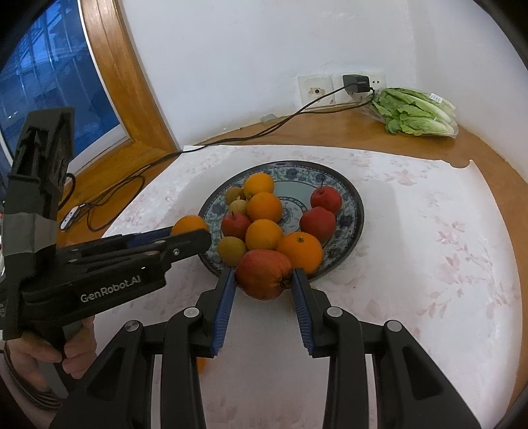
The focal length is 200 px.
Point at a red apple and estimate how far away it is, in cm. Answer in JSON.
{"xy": [264, 273], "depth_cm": 10.9}
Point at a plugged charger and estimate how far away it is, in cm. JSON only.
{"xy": [355, 84], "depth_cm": 34.5}
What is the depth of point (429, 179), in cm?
20.2
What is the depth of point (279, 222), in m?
0.211
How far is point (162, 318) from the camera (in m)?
0.165
